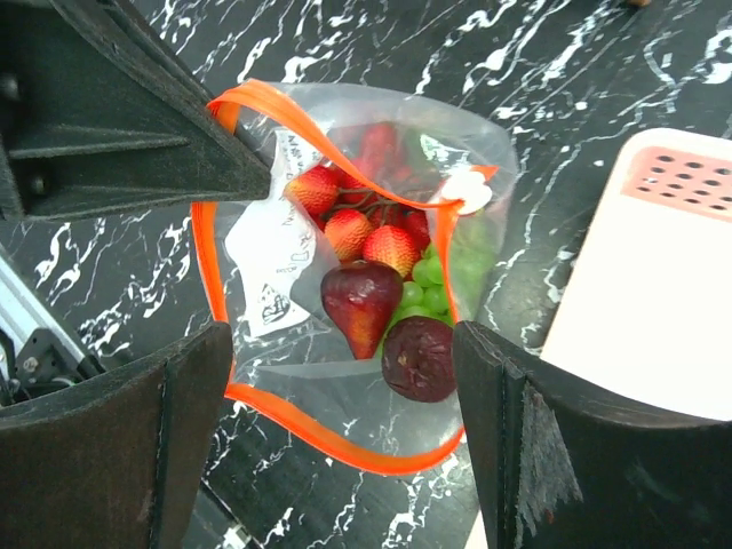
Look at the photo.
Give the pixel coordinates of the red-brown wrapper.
red-brown wrapper not found
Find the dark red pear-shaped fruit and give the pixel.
[360, 302]
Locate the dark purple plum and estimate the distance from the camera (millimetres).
[418, 358], 241 millimeters
